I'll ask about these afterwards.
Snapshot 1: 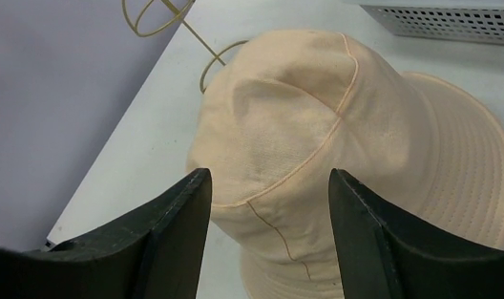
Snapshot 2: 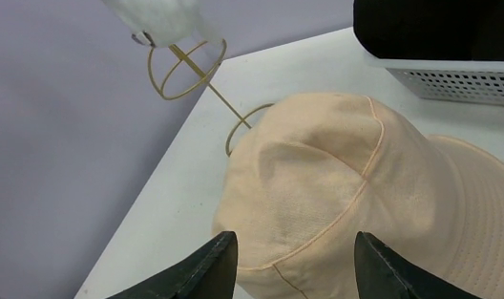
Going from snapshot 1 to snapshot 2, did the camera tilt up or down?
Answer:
Up.
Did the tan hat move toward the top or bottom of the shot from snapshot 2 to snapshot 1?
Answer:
Top.
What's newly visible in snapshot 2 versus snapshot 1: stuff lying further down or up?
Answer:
Up.
